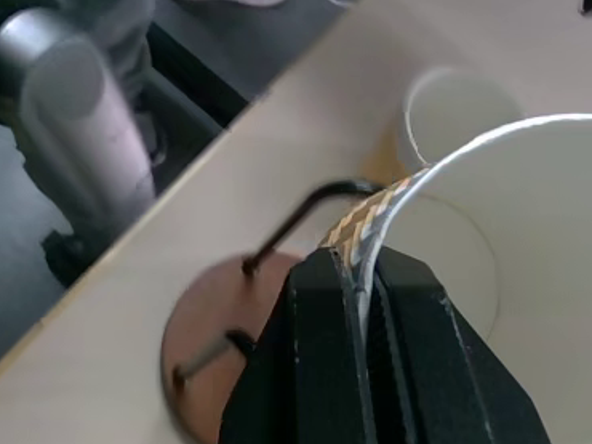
Estimate the camera's range to the spot at (236,427).
65 mm.
How far is the spot at (333,385) from where the picture was taken?
65 mm.
For my depth test, please say which of the spot at (320,290) and the spot at (216,311) is the farther object.
The spot at (216,311).
Determine whether the spot at (106,419) is positioned at a distance of less than 400 mm from the camera.
Yes.
which is deeper the spot at (556,124) or the spot at (186,295)
The spot at (186,295).
Distance, the spot at (320,290) to the spot at (333,385)?
15 mm.
